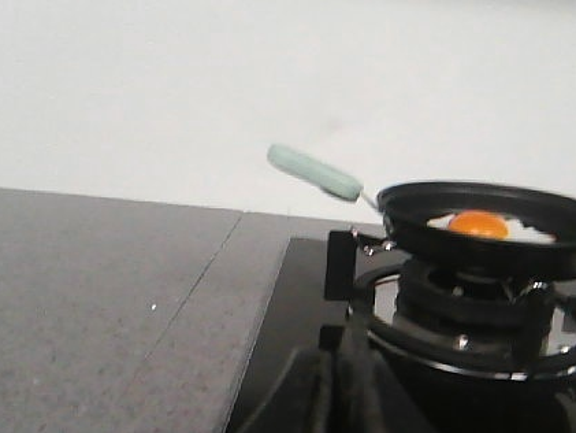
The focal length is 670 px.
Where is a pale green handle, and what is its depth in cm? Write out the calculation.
Position in the image: (294, 163)
Edge pixels: (268, 150), (360, 193)
Size in the image = sqrt((360 - 268)**2 + (193 - 150)**2) = 102 px
Actual size ~ 6.4 cm
Depth = focal length * actual size / size in the image = 670 * 6.4 / 102 = 42.0 cm
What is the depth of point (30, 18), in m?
0.682
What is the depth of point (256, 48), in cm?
69.1
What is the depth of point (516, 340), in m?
0.426
